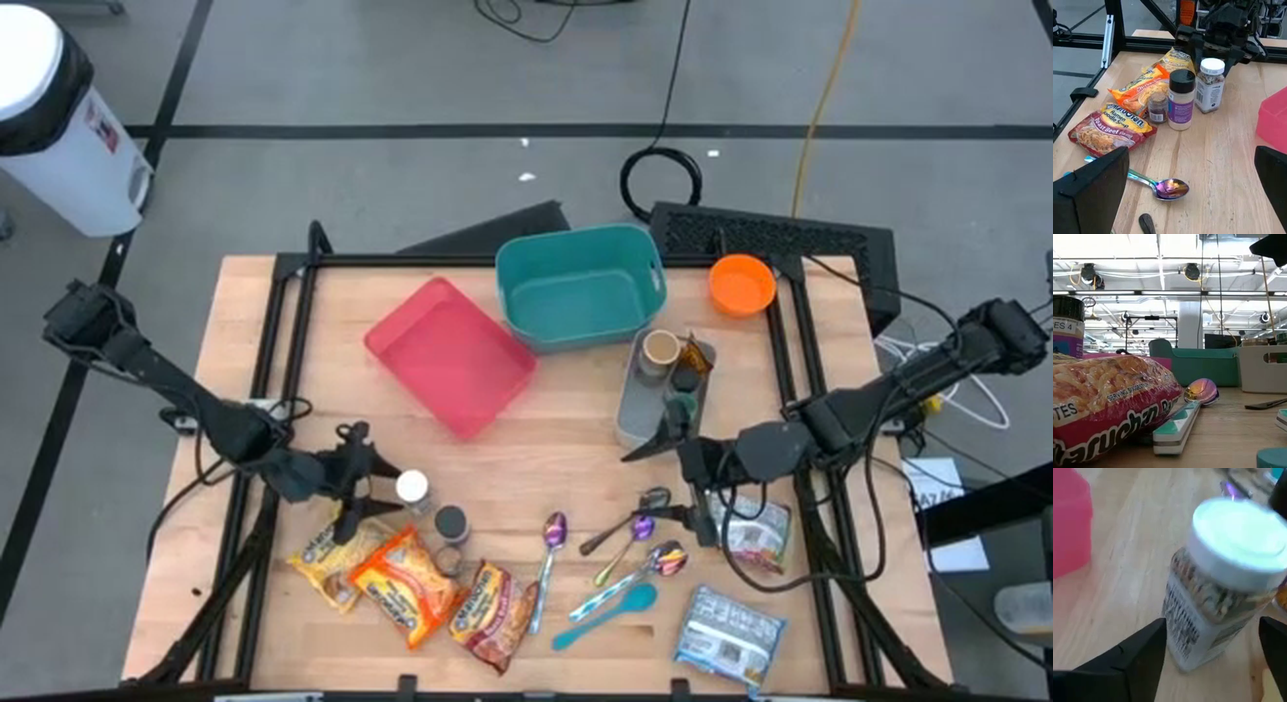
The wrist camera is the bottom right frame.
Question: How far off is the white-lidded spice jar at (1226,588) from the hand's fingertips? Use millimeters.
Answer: About 30 millimeters straight-line.

